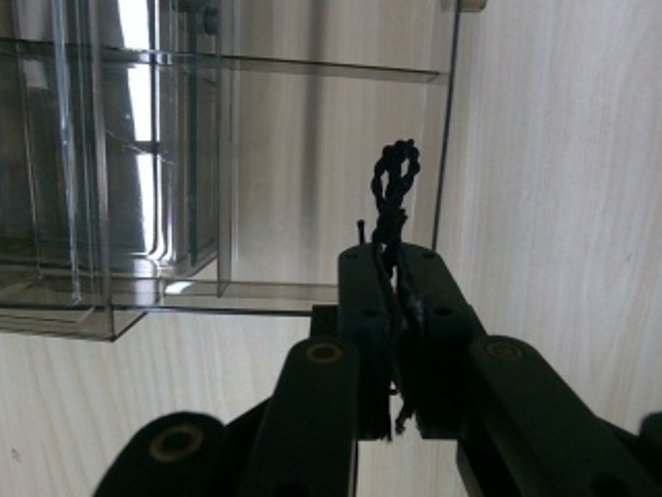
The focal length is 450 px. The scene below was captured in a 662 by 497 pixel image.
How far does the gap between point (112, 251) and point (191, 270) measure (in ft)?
0.134

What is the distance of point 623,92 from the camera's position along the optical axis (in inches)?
8.14

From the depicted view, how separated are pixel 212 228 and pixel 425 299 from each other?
0.166 meters

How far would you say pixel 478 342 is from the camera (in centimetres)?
7.3

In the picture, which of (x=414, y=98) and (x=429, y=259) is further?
(x=414, y=98)

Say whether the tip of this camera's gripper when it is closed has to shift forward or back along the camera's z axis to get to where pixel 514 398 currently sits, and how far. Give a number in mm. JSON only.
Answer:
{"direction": "back", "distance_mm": 54}

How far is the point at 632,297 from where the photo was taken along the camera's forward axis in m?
0.229

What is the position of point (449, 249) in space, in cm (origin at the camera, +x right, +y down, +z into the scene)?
(6.1, 0.1, 22.8)

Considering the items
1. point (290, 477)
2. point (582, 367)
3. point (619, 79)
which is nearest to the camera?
point (290, 477)

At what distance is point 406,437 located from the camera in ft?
0.831

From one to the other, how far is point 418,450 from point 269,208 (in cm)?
16.1

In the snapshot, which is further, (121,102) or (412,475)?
(412,475)

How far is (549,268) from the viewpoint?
228 millimetres

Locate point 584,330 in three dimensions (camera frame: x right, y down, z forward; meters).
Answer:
(0.136, 0.044, 0.235)

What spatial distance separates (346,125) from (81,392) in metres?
0.207

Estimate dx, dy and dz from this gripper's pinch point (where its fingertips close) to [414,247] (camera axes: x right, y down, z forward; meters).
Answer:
(0.008, -0.008, 0.006)

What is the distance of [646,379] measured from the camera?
0.240 metres

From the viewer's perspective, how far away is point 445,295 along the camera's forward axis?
8.7 centimetres

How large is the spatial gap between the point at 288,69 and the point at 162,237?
0.342 ft

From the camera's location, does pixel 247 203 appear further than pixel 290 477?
Yes

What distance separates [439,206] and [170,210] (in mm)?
135

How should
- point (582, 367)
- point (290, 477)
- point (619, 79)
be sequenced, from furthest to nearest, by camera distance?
1. point (582, 367)
2. point (619, 79)
3. point (290, 477)

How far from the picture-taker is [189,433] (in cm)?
5.7

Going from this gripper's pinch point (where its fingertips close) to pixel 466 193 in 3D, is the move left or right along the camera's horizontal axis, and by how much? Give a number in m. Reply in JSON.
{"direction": "right", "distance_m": 0.053}

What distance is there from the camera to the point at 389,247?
0.386 ft

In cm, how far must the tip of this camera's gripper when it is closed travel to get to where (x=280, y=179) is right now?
12.4

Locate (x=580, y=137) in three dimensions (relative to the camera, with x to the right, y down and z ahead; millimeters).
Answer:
(121, -54, 213)
